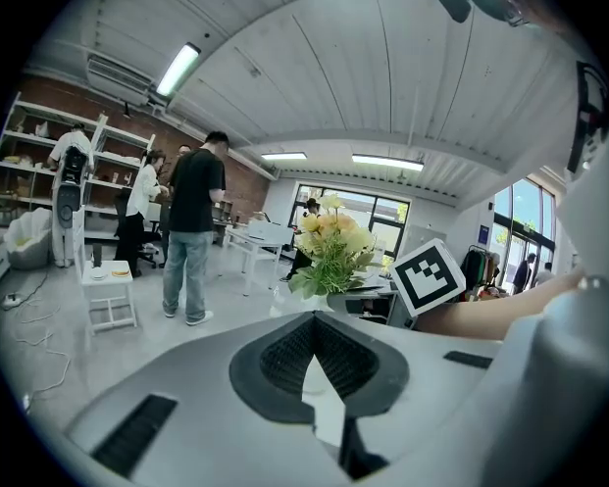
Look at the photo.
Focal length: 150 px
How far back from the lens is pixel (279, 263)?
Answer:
about 377.8 centimeters
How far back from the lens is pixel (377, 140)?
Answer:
about 176.5 centimeters
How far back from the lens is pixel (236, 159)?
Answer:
about 343.3 centimeters
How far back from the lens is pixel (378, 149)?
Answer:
about 220.9 centimeters
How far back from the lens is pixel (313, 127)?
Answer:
about 217.3 centimeters
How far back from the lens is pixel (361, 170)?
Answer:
about 318.3 centimeters
